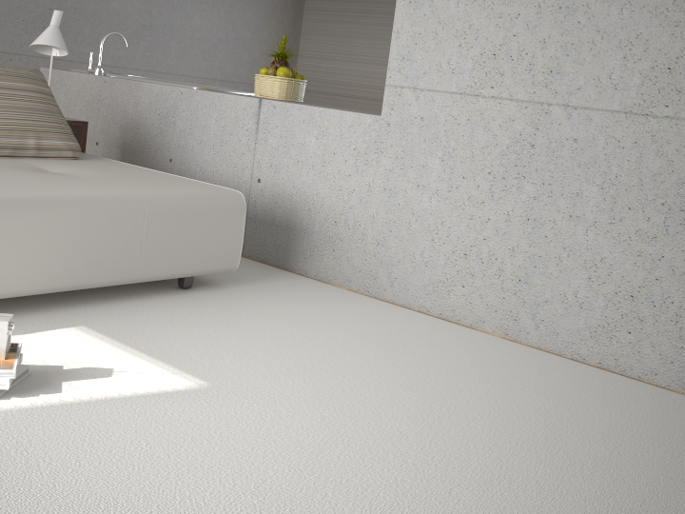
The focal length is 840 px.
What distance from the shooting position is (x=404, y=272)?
464 cm

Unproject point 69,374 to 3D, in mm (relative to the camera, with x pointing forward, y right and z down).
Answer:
(3026, -965, 413)

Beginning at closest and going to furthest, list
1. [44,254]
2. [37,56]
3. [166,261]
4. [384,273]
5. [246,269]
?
[44,254]
[166,261]
[384,273]
[246,269]
[37,56]

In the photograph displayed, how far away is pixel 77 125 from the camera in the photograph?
538 centimetres

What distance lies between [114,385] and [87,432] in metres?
0.41

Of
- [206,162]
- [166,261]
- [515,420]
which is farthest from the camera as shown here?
[206,162]

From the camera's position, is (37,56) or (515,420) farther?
(37,56)

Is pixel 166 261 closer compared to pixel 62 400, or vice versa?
pixel 62 400

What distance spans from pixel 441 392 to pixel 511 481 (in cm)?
73

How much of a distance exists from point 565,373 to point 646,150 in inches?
41.9

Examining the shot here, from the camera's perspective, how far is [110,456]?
8.07 ft

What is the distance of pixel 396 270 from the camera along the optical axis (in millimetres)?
4674

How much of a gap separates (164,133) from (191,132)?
0.29 m

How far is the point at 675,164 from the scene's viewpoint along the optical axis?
12.1 ft

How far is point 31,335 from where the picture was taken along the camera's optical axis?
133 inches

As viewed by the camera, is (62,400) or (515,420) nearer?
(62,400)

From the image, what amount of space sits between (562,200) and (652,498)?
1701 millimetres

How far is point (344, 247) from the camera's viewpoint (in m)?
4.88

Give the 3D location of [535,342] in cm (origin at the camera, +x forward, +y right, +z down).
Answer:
(419, 94, 41)

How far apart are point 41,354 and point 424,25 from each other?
2571mm

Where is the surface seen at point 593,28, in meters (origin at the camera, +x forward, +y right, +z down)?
(3.87, 1.18, -1.07)

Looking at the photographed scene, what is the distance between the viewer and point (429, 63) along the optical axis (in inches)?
175

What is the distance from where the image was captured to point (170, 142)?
5.77m
